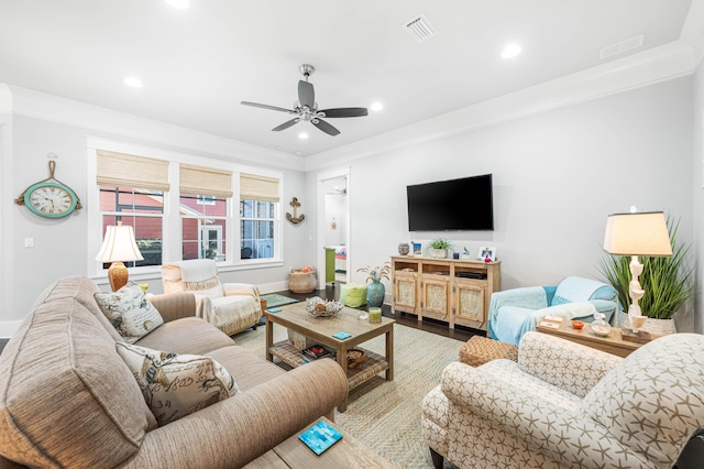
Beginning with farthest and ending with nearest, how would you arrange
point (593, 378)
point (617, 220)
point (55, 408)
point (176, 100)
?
point (176, 100) > point (617, 220) > point (593, 378) > point (55, 408)

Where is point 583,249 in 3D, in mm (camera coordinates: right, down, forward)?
(2531, 162, 3201)

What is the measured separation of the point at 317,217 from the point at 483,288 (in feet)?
12.7

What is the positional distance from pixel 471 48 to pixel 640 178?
2.13 metres

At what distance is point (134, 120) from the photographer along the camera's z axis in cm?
422

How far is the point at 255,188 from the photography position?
229 inches

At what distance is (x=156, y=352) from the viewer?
1.14m

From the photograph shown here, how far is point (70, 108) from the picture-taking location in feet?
12.3

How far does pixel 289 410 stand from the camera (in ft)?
3.56

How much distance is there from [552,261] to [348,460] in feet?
11.2

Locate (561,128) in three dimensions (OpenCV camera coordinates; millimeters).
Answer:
(2397, -1214, 3350)

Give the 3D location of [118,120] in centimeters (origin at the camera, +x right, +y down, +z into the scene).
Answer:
(-327, -159, 410)

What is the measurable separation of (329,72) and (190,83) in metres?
1.57

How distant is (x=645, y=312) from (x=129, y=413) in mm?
3538

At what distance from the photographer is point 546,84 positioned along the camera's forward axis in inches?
131

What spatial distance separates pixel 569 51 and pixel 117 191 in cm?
580

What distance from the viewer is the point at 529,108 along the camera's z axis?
3516 mm

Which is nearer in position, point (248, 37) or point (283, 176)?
point (248, 37)

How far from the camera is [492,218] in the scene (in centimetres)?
380

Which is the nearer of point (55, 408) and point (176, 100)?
point (55, 408)

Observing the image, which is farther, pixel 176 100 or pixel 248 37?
pixel 176 100

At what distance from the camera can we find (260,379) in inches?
62.7

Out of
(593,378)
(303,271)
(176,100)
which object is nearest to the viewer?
(593,378)
